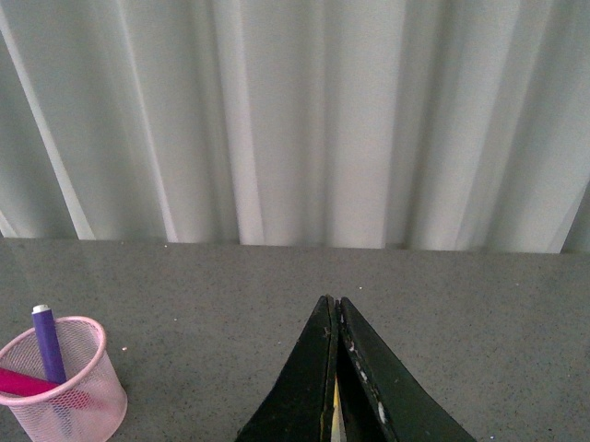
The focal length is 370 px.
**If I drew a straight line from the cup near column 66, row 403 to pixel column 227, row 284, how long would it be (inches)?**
About 10.8 inches

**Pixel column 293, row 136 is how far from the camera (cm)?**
About 55.1 centimeters

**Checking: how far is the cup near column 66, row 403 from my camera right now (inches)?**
About 11.8 inches

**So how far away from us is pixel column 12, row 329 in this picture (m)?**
About 0.474 meters

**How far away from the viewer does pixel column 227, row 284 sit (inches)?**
About 21.7 inches

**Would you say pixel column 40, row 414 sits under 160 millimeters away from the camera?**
Nope

